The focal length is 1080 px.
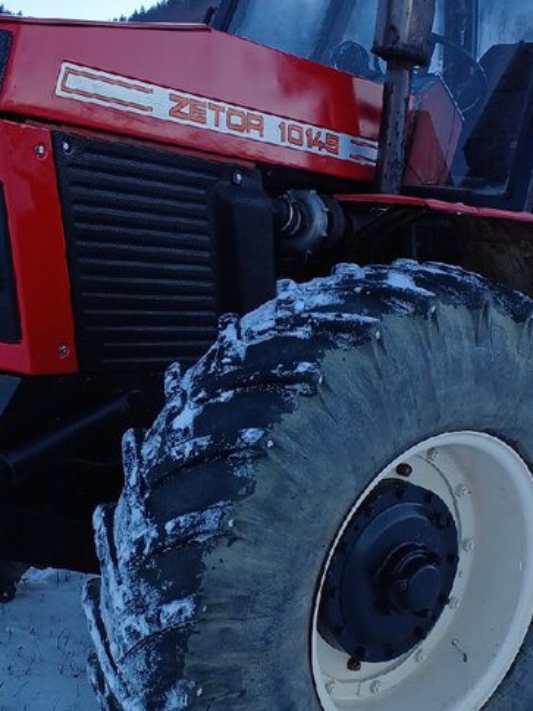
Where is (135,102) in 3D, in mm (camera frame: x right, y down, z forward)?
(-297, -575, 2472)

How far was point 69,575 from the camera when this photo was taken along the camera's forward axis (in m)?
3.86

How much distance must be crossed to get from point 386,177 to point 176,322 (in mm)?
693

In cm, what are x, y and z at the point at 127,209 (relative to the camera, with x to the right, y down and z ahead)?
(-32, -34, 250)

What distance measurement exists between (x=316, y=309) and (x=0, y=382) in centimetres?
82

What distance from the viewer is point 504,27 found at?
322 centimetres

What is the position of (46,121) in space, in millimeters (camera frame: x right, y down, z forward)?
(-478, -508, 2363)

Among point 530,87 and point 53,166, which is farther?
point 530,87

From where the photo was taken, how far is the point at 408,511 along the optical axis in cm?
237

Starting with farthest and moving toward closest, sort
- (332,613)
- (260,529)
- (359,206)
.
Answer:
(359,206) > (332,613) > (260,529)

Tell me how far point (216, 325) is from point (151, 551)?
885 mm

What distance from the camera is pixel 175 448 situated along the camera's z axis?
1.97 m

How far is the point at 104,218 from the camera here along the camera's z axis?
2472 millimetres

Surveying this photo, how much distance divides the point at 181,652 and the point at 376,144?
171 centimetres

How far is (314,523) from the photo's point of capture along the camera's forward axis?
6.60 feet

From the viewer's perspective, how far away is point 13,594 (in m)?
3.64

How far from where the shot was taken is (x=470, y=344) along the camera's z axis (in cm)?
228

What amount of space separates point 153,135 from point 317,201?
1.68ft

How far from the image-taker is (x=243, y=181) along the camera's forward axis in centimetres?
269

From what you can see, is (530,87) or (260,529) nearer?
(260,529)

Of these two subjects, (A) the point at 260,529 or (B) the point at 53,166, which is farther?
(B) the point at 53,166

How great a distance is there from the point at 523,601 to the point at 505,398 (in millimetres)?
548

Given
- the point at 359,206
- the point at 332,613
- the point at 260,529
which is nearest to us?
the point at 260,529
